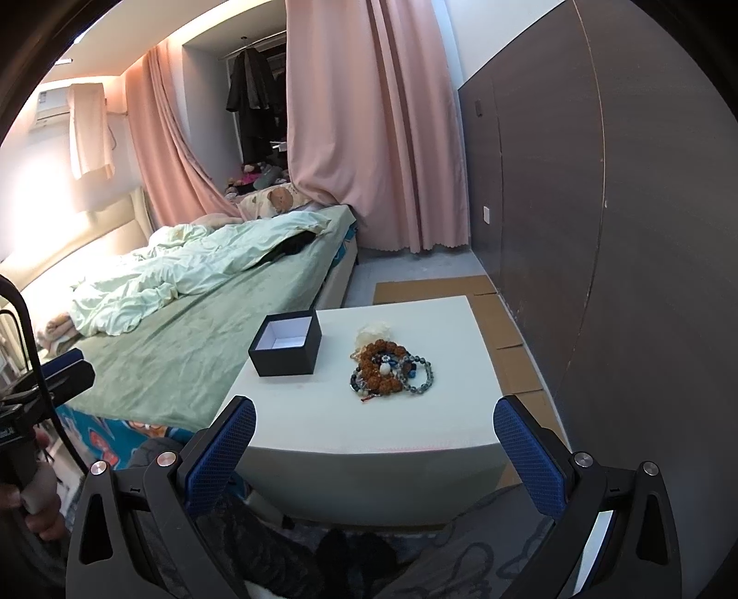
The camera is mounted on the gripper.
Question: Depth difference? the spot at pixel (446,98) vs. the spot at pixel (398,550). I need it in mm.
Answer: About 835 mm further away.

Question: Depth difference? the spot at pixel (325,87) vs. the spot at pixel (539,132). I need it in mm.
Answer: About 675 mm further away.

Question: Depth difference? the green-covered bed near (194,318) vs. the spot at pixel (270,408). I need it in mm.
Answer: About 305 mm further away.

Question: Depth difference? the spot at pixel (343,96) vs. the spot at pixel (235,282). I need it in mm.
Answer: About 485 mm further away.

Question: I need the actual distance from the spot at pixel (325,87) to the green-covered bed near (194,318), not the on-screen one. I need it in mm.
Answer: approx 1558 mm

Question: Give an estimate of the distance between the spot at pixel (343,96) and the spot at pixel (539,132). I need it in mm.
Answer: About 1294 mm.

